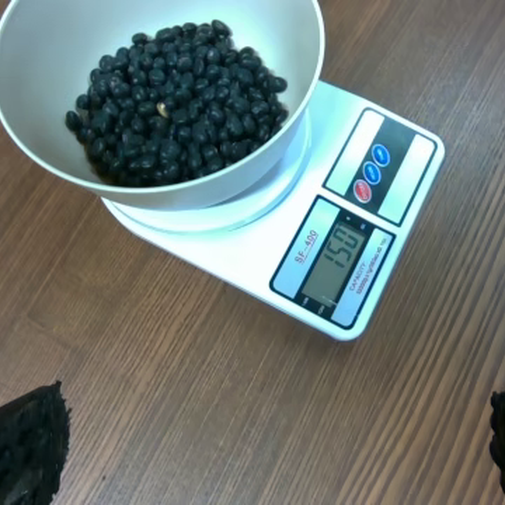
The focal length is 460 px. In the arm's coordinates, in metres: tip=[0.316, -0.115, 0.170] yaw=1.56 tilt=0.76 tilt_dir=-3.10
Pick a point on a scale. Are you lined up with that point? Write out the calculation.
Scale: at (299, 240)
Where the gripper would land if it went straight down: (304, 402)
Gap right in the image ≈ -0.002 m
Gap up in the image ≈ 0.095 m
Image right, in the arm's axes = (cos(yaw), sin(yaw)) = (cos(1.56), sin(1.56)) = (0.011, 1.000)
Image up, in the arm's axes = (-sin(yaw), cos(yaw)) = (-1.000, 0.011)
Move = gap right × image right + gap up × image up = -0.002 × (0.011, 1.000) + 0.095 × (-1.000, 0.011) = (-0.095, -0.001) m
Target = tip + move = (0.316, -0.115) + (-0.095, -0.001) = (0.221, -0.116) m
Distance to move = √((-0.095)² + (-0.001)²) = 0.095 m
Lined up (within 0.02 m)? 0.095 ≥ 0.02, so no
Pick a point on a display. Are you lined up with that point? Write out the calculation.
Display: at (347, 240)
Where the gripper would land if it went straight down: (304, 402)
Gap right in the image ≈ 0.027 m
Gap up in the image ≈ 0.096 m
Image right, in the arm's axes = (cos(yaw), sin(yaw)) = (cos(1.56), sin(1.56)) = (0.011, 1.000)
Image up, in the arm's axes = (-sin(yaw), cos(yaw)) = (-1.000, 0.011)
Move = gap right × image right + gap up × image up = 0.027 × (0.011, 1.000) + 0.096 × (-1.000, 0.011) = (-0.096, 0.028) m
Target = tip + move = (0.316, -0.115) + (-0.096, 0.028) = (0.220, -0.087) m
Distance to move = √((-0.096)² + 0.028²) = 0.100 m
Lined up (within 0.02 m)? 0.100 ≥ 0.02, so no
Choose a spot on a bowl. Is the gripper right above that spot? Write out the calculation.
Bowl: at (56, 34)
Where the gripper would land if it went straight down: (304, 402)
Gap right in the image ≈ -0.139 m
Gap up in the image ≈ 0.200 m
Image right, in the arm's axes = (cos(yaw), sin(yaw)) = (cos(1.56), sin(1.56)) = (0.011, 1.000)
Image up, in the arm's axes = (-sin(yaw), cos(yaw)) = (-1.000, 0.011)
Move = gap right × image right + gap up × image up = -0.139 × (0.011, 1.000) + 0.200 × (-1.000, 0.011) = (-0.202, -0.137) m
Target = tip + move = (0.316, -0.115) + (-0.202, -0.137) = (0.114, -0.252) m
Distance to move = √((-0.202)² + (-0.137)²) = 0.244 m
Lined up (within 0.02 m)? 0.244 ≥ 0.02, so no
